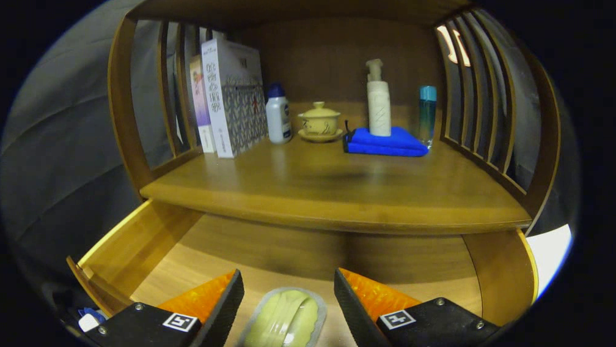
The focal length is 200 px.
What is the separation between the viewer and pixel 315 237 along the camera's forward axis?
28.4cm

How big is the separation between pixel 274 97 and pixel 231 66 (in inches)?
4.12

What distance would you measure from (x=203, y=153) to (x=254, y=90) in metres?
0.18

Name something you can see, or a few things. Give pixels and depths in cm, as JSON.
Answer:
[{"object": "wooden drawer", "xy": [134, 248], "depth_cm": 17.6}, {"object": "countertop stand books", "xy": [231, 98], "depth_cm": 29.9}, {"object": "folded blue cloth", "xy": [384, 143], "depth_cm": 30.6}, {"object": "saucer", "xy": [321, 138], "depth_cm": 36.7}, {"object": "blue cap", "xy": [275, 91], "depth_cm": 33.7}, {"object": "blue bottle", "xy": [427, 112], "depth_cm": 32.2}]

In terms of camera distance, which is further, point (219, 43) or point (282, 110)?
point (282, 110)

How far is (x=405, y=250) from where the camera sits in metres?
0.25

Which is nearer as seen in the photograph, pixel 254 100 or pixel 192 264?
pixel 192 264

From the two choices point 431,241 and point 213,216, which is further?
point 213,216

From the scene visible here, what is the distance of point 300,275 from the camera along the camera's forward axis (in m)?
0.22

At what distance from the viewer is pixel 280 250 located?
10.18 inches

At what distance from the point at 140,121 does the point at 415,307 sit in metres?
0.95

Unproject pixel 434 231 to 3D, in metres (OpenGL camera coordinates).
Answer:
(0.112, -0.053, -0.142)

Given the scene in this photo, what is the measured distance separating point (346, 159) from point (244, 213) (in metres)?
0.17

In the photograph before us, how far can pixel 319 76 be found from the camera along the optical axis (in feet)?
1.36

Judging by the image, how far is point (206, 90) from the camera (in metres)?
0.27

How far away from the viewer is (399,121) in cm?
42.8

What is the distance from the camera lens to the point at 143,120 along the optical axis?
23.43 inches

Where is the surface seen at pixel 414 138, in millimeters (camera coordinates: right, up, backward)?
(196, 76, -327)
